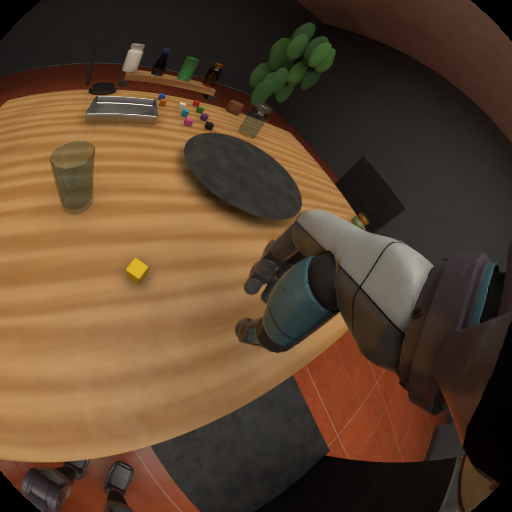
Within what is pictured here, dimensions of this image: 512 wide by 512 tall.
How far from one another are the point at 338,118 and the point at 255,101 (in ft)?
10.494

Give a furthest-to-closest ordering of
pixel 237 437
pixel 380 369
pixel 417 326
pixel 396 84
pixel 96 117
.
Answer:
1. pixel 396 84
2. pixel 380 369
3. pixel 237 437
4. pixel 96 117
5. pixel 417 326

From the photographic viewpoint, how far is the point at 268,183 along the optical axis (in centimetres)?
45.6

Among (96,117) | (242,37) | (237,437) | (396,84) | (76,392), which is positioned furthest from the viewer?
(242,37)

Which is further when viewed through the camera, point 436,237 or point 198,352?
point 436,237

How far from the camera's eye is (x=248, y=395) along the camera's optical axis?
0.219m

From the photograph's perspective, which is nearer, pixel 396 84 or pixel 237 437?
pixel 237 437

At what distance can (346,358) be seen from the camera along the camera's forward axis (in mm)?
1339

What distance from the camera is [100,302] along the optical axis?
0.185 metres

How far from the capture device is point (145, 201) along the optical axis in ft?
0.951

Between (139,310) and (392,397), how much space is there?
2383 mm

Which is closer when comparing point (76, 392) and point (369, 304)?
point (369, 304)

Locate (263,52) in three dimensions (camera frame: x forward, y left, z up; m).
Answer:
(3.518, -0.207, 5.611)

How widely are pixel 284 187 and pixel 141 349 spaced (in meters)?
0.459

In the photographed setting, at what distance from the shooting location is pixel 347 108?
10.703ft

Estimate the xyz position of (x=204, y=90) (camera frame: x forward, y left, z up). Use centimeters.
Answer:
(63.8, 22.0, 70.9)

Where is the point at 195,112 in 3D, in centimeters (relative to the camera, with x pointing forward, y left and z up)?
(56.4, 21.4, 50.7)

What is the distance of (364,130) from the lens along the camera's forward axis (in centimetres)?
313.2

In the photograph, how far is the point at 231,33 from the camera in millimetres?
2751

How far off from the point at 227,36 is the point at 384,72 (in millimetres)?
3796

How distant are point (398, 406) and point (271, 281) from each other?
2470 millimetres

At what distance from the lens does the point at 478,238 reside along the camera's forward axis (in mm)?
1815

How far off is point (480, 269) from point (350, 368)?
5.549 feet
